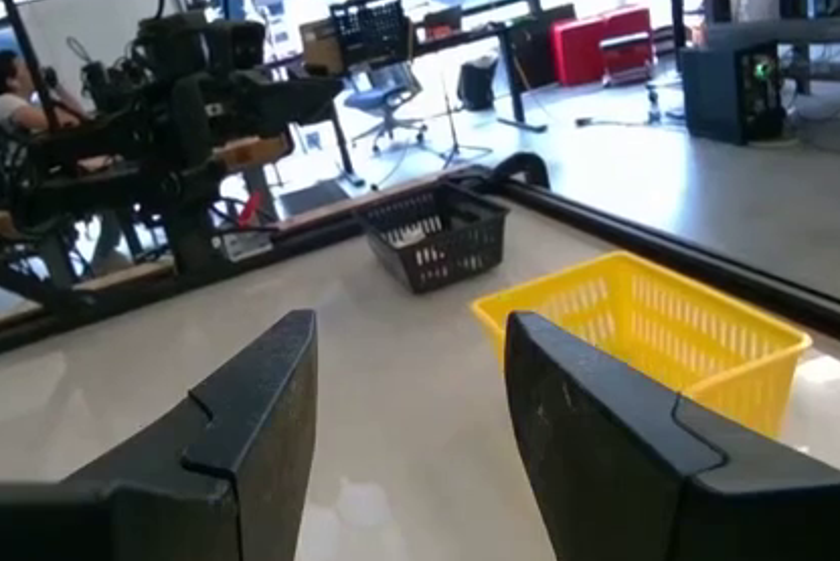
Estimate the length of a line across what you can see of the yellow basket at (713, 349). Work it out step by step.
True size ≈ 17.1 cm
Opposite edges: (501, 291), (792, 370)
Apparent size = √((792 - 501)² + (370 - 291)²) = 302 px
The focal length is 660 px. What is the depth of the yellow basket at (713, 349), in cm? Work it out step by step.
Distance from the camera = focal length · true size / apparent size = 660 · 17.1 / 302 = 37.4 cm
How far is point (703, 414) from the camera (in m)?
0.072
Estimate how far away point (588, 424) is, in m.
0.078
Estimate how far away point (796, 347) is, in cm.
29.6
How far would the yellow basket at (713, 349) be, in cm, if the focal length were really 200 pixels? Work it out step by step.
Distance from the camera = focal length · true size / apparent size = 200 · 17.1 / 302 = 11.3 cm
